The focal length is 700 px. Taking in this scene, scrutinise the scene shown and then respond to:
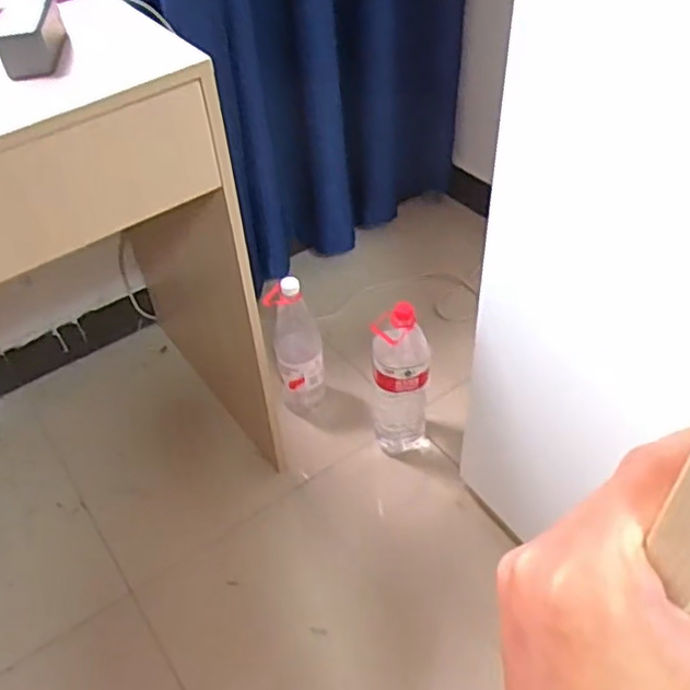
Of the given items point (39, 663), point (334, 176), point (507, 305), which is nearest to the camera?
point (507, 305)

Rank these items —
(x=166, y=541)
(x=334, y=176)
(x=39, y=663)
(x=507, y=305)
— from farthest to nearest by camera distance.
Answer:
1. (x=334, y=176)
2. (x=166, y=541)
3. (x=39, y=663)
4. (x=507, y=305)

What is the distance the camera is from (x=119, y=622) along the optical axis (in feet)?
3.586

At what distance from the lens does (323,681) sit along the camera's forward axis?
3.378ft

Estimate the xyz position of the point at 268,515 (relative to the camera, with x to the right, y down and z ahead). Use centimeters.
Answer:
(-13.8, 30.6, 125.7)

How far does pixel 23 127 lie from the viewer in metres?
0.741

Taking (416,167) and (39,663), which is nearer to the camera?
(39,663)

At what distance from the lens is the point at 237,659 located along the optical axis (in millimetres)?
1059

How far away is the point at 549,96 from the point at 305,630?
0.827 m

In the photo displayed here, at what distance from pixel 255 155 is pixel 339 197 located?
0.271 meters

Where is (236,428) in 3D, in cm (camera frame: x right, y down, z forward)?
(-21.3, 16.3, 137.5)

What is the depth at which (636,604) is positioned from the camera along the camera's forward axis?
0.182m

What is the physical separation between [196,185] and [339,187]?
0.797 meters

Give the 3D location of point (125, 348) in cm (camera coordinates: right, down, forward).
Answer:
(-47.9, 0.7, 151.9)

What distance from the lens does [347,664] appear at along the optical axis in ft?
3.407

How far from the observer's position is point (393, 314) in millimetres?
1145

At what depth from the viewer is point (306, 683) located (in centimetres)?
103.2

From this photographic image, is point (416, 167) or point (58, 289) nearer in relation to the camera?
point (58, 289)

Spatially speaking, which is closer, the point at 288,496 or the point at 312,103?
the point at 288,496

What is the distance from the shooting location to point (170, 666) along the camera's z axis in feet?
3.429

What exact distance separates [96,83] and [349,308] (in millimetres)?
821

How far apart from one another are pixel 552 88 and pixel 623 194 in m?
0.143

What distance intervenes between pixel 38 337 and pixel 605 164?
3.865 feet
